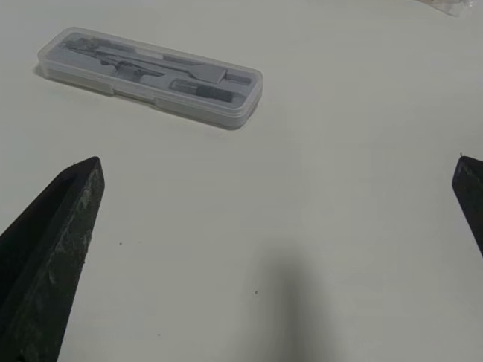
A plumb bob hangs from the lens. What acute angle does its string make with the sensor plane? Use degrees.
51 deg
